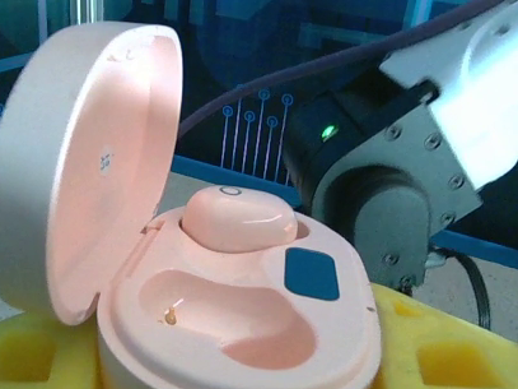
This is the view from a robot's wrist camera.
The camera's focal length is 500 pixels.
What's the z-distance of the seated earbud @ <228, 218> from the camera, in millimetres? 81 mm.
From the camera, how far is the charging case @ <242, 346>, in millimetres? 63 mm.
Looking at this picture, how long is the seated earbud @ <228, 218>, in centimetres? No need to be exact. 2 cm.
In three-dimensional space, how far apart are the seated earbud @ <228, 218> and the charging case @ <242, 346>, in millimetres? 22 mm.
